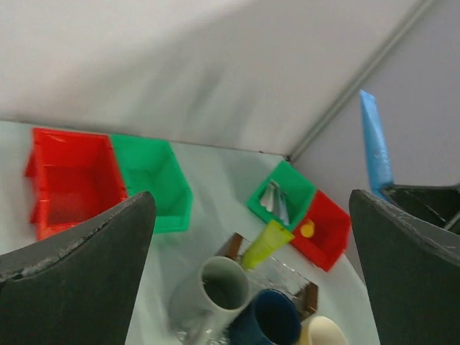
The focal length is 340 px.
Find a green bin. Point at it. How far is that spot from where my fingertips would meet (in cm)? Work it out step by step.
Where the fingertips would meet: at (250, 199), depth ~ 14.9 cm
Green bin: at (150, 170), depth ~ 70.1 cm
Ahead = object depth - fingertip depth = 70.1 - 14.9 = 55.2 cm
Right of the fingertips ~ -21.3 cm
Down from the fingertips ~ 1.2 cm
Straight-line distance = sqrt(ahead**2 + right**2 + down**2) = sqrt(55.2**2 + (-21.3)**2 + 1.2**2) = 59.2 cm
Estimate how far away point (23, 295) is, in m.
0.066
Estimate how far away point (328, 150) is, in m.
1.064
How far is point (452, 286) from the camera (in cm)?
7.2
